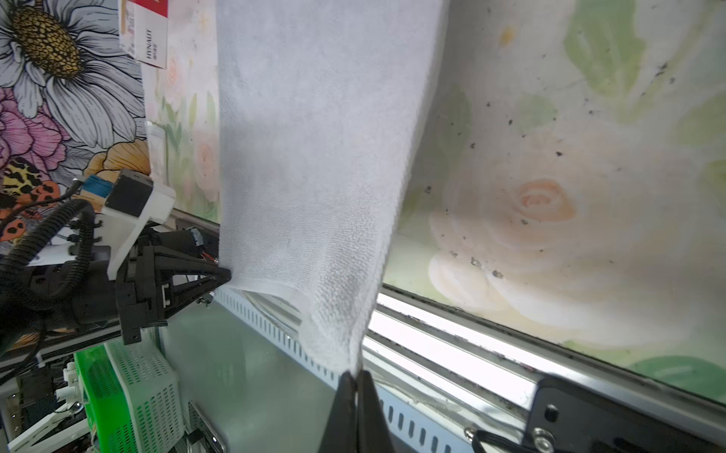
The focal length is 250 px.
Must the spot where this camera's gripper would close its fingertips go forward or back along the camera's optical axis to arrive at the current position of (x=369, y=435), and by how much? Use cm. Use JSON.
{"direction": "back", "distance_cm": 3.2}

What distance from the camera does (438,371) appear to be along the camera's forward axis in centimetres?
21.2

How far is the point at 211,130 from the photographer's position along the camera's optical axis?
1.269 ft

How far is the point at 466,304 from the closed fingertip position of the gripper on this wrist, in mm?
126

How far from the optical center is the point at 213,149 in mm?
393

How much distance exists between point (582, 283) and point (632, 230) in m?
0.04

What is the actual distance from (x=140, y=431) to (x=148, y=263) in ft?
1.88

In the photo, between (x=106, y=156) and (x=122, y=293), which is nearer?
(x=122, y=293)

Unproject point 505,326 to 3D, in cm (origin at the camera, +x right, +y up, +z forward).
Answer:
(10.3, -5.6, 17.5)

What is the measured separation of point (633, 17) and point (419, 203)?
13.6 cm

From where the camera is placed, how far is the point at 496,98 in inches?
6.34

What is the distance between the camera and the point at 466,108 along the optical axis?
0.563 feet

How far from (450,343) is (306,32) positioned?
0.26 m

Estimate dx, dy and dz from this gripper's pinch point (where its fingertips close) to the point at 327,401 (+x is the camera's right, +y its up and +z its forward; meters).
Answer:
(-0.033, -0.126, 0.201)

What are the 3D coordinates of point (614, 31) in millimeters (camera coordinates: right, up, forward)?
(129, 98, 128)

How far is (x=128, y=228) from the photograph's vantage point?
237mm

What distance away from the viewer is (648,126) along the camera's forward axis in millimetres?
125

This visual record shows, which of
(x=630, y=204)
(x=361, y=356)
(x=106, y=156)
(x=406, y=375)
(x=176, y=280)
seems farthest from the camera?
(x=106, y=156)

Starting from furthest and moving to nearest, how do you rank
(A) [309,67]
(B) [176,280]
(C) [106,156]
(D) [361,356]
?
(C) [106,156] → (B) [176,280] → (A) [309,67] → (D) [361,356]

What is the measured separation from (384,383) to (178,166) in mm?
510

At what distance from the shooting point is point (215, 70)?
1.176ft

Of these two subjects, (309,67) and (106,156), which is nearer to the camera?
(309,67)

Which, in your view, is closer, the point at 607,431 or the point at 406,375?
the point at 607,431

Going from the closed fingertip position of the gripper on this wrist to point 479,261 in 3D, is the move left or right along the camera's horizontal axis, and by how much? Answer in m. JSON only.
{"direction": "right", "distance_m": 0.088}

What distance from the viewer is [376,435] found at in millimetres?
63

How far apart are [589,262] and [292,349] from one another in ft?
1.01

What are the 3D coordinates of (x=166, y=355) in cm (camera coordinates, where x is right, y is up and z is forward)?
(-52.1, -29.5, 69.8)
